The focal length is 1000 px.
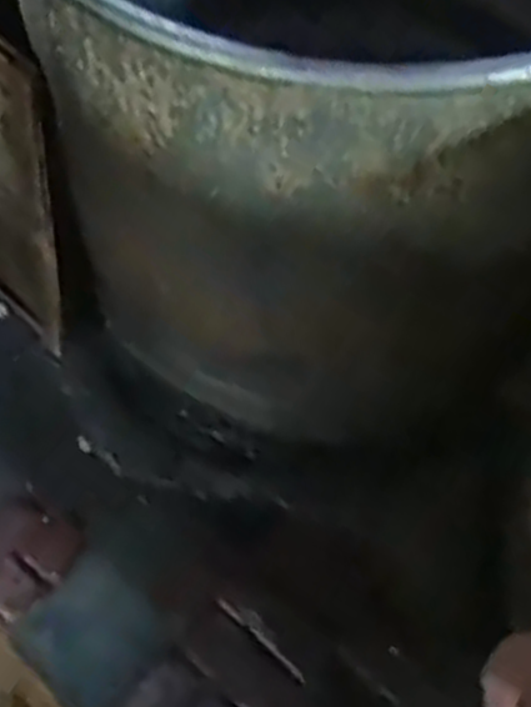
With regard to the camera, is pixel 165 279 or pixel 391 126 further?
pixel 165 279

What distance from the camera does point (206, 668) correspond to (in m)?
1.416

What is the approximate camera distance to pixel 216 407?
4.885 feet

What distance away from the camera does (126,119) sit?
95.8 centimetres

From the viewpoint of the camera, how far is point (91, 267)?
1408 millimetres

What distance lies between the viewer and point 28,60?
1.092m

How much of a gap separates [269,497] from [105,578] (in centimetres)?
26.1

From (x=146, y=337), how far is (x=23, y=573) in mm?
383

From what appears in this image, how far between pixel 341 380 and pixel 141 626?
44.7 cm

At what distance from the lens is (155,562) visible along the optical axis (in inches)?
57.09

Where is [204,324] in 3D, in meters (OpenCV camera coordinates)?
(-0.080, -0.040, 1.295)

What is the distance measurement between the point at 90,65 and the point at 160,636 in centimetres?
82.9

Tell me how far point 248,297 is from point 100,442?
44.7 centimetres

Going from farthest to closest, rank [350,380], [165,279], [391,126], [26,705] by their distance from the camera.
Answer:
[350,380] → [165,279] → [391,126] → [26,705]

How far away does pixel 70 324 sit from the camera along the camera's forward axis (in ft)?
5.271

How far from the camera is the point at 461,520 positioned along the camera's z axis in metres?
1.489

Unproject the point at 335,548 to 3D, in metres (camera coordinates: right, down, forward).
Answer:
(0.100, 0.281, 1.512)

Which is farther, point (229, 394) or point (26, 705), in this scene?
point (229, 394)

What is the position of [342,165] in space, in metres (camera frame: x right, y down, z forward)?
(0.069, -0.168, 0.882)

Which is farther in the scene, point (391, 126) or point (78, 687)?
point (78, 687)

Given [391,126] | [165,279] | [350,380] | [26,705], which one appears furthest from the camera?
[350,380]

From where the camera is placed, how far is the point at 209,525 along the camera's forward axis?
4.926 feet

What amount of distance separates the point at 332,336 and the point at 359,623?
45.7cm
